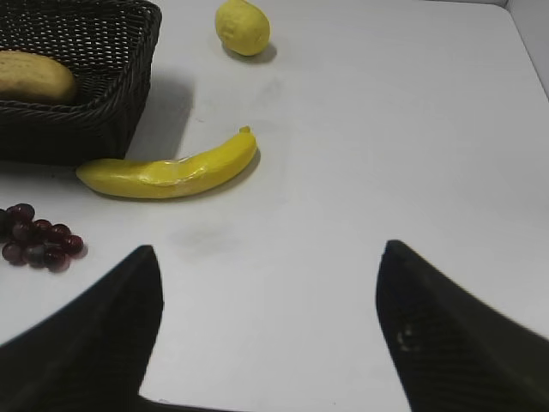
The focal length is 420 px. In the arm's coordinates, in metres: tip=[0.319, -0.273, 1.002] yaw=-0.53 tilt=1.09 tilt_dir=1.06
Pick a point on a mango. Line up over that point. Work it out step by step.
Mango: pixel (32, 76)
Spot straight below the gripper: below the image
Gap right in the image ≈ -0.235 m
Gap up in the image ≈ 0.295 m
Image right, in the arm's axes = (cos(yaw), sin(yaw)) = (cos(-0.53), sin(-0.53)) = (0.863, -0.506)
Image up, in the arm's axes = (-sin(yaw), cos(yaw)) = (0.506, 0.863)
Move = gap right * image right + gap up * image up = -0.235 * (0.863, -0.506) + 0.295 * (0.506, 0.863) = (-0.054, 0.373) m
Goal = tip + move = (0.319, -0.273) + (-0.054, 0.373) = (0.265, 0.100) m
Length of the move = sqrt((-0.054)^2 + 0.373^2) = 0.377 m
Lined up already (within 0.02 m)? 0.377 >= 0.02, so no
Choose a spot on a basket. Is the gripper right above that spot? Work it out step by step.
Basket: pixel (111, 129)
Spot straight below the gripper: below the image
Gap right in the image ≈ -0.146 m
Gap up in the image ≈ 0.227 m
Image right, in the arm's axes = (cos(yaw), sin(yaw)) = (cos(-0.53), sin(-0.53)) = (0.863, -0.506)
Image up, in the arm's axes = (-sin(yaw), cos(yaw)) = (0.506, 0.863)
Move = gap right * image right + gap up * image up = -0.146 * (0.863, -0.506) + 0.227 * (0.506, 0.863) = (-0.011, 0.270) m
Goal = tip + move = (0.319, -0.273) + (-0.011, 0.270) = (0.308, -0.003) m
Length of the move = sqrt((-0.011)^2 + 0.270^2) = 0.270 m
Lined up (within 0.02 m)? 0.270 >= 0.02, so no
